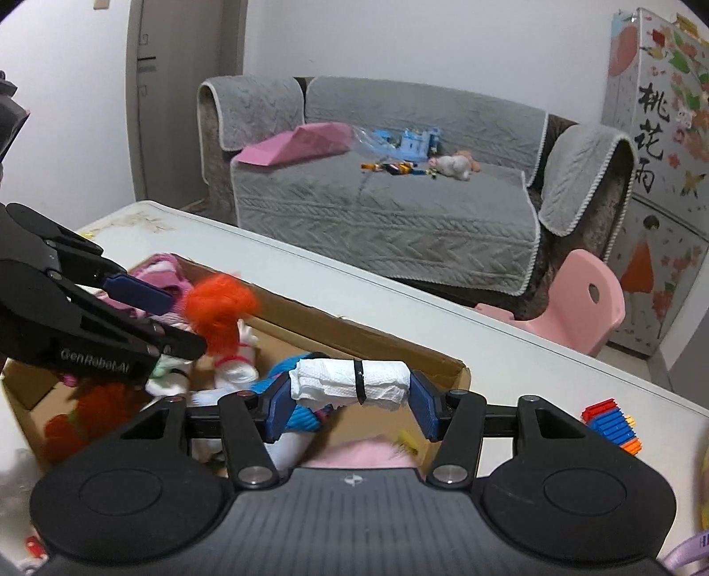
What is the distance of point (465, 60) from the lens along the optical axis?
1.146 m

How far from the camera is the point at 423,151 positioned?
4.013 ft

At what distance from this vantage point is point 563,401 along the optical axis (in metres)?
0.253

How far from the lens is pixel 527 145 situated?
1.118 m

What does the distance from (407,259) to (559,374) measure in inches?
30.87

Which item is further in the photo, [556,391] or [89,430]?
[556,391]

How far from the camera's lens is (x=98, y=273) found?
162mm

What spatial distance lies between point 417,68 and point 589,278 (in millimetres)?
1296

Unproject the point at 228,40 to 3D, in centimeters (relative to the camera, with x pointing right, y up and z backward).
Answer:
(-74.5, 156.3, -140.8)

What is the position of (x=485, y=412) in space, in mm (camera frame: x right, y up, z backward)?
(37, -31, -85)

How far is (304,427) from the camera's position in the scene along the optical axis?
0.183 metres

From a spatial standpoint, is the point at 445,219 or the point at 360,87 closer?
the point at 445,219

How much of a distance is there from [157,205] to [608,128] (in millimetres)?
1098

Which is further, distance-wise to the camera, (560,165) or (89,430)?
(560,165)

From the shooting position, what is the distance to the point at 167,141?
4.732 feet

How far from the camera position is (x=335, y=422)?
0.748ft

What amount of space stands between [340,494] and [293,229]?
1.189 metres
